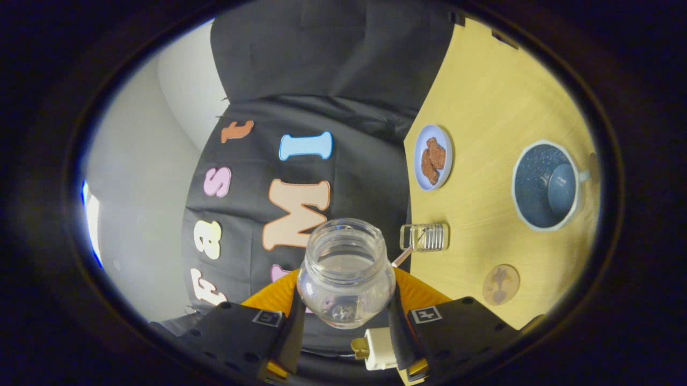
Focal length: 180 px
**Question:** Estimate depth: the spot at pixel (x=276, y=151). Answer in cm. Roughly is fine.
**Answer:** Roughly 91 cm

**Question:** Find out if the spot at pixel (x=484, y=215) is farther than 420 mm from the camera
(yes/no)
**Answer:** No

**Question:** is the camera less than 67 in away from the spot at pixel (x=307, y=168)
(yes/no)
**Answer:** Yes

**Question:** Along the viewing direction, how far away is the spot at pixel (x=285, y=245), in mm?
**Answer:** Roughly 714 mm

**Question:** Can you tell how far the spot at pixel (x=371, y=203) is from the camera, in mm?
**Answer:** Roughly 772 mm

